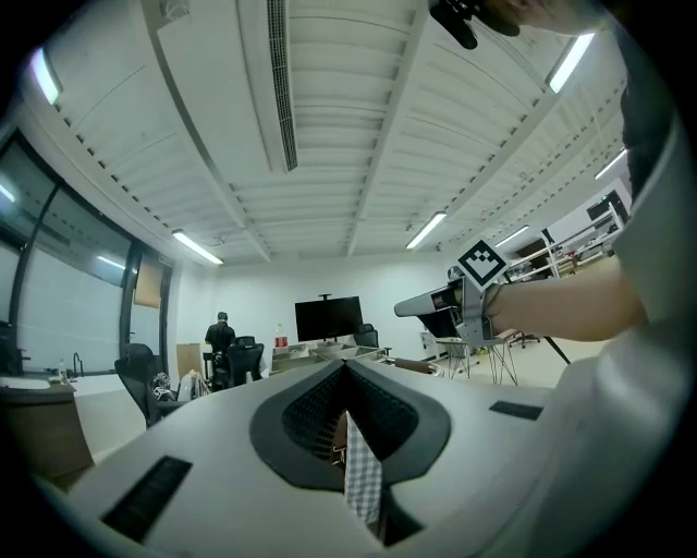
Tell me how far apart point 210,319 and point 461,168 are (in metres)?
5.46

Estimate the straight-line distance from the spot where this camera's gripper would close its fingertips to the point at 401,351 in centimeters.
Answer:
383.1

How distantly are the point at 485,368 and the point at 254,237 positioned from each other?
4.69 metres

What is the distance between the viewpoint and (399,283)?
3798 millimetres

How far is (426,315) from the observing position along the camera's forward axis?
0.831 ft

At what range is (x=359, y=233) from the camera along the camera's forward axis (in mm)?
3091

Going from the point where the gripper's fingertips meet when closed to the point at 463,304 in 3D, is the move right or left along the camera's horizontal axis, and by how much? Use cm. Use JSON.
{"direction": "right", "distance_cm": 15.0}

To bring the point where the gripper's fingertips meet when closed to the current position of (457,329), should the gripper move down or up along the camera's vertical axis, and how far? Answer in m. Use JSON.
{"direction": "down", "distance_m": 0.023}

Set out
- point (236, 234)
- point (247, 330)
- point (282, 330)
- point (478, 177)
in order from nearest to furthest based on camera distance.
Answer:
point (282, 330)
point (478, 177)
point (236, 234)
point (247, 330)

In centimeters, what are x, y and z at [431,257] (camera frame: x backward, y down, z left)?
(-408.5, -50.9, -227.5)

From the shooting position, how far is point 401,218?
116.13 inches

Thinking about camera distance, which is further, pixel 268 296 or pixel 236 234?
pixel 268 296

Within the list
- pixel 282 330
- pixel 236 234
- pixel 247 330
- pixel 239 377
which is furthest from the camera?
pixel 247 330

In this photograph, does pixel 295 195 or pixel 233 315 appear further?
pixel 233 315

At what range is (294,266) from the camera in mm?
3674

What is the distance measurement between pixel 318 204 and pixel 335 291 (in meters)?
1.92

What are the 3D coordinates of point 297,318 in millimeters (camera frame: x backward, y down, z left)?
(-2916, 776, 897)

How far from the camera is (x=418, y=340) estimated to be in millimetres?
3448

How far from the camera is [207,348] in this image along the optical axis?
8.682ft

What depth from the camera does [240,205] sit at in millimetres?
2025

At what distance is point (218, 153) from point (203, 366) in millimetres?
3732

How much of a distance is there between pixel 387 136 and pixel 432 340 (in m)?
3.75

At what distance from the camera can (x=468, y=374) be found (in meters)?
2.12

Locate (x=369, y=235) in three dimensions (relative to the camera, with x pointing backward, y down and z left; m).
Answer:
(-3.464, -0.882, -0.500)

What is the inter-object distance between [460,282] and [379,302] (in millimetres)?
3523

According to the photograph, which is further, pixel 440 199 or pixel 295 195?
pixel 440 199

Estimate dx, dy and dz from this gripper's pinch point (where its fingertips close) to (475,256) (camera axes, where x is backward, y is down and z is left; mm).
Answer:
(-81, -81, -169)
